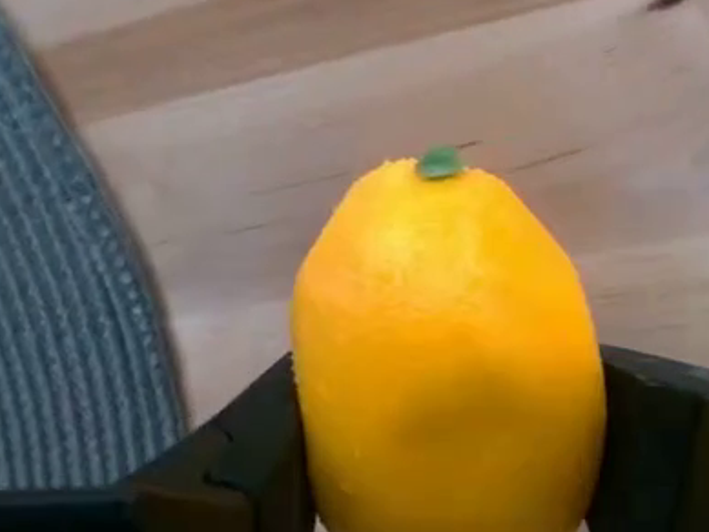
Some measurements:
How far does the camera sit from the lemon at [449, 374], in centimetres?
Roughly 7.3 centimetres.
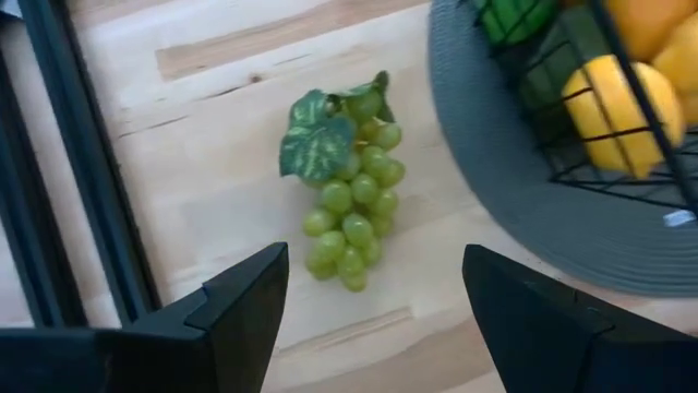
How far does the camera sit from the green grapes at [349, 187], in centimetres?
Roughly 21.2 centimetres.
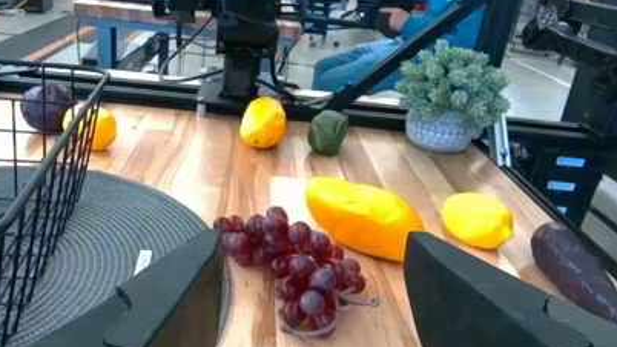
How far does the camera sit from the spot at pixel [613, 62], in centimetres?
Roughly 74.0 centimetres.
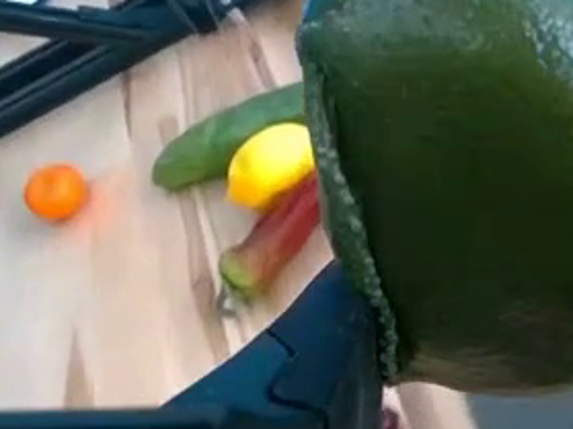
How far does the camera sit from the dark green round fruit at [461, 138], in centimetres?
Roughly 7.6 centimetres.
